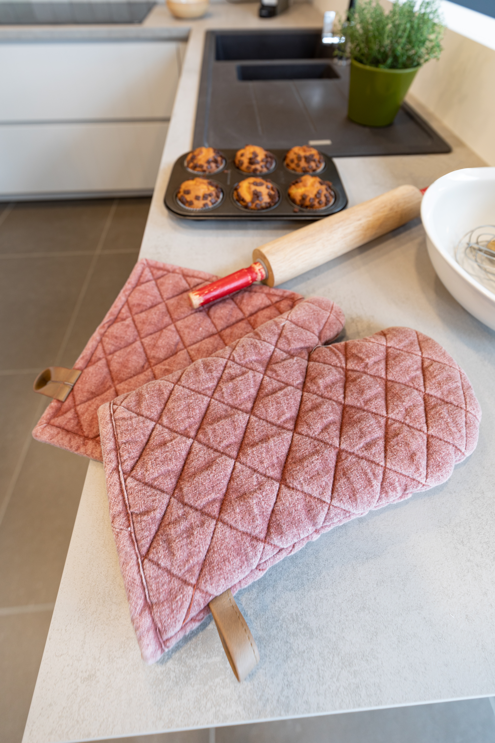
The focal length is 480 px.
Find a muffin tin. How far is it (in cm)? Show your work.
Position in the image: (238, 175)
Edges: (165, 192), (345, 193)
Size in pixels = sqrt((345 - 165)**2 + (193 - 192)**2) = 180 px
Real size ~ 24.0 cm
Depth = focal length * real size / size in pixels = 480 * 24.0 / 180 = 64.0 cm
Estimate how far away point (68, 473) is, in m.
1.050
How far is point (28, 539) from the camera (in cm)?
95.4
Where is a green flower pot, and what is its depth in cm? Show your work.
Position in the image: (377, 93)
Edges: (349, 117), (418, 67)
Size in pixels = sqrt((418 - 349)**2 + (117 - 67)**2) = 85 px
Real size ~ 13.7 cm
Depth = focal length * real size / size in pixels = 480 * 13.7 / 85 = 77.4 cm
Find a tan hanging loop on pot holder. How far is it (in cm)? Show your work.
Position in the image: (234, 635)
Edges: (220, 594), (248, 673)
Size in pixels = sqrt((248 - 220)**2 + (673 - 594)**2) = 84 px
Real size ~ 6.0 cm
Depth = focal length * real size / size in pixels = 480 * 6.0 / 84 = 34.3 cm
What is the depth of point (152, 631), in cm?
34.4
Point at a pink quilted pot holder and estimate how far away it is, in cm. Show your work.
Position in the image: (271, 455)
Edges: (116, 544), (446, 354)
Size in pixels = sqrt((446 - 116)**2 + (544 - 354)**2) = 381 px
Real size ~ 31.7 cm
Depth = focal length * real size / size in pixels = 480 * 31.7 / 381 = 39.9 cm
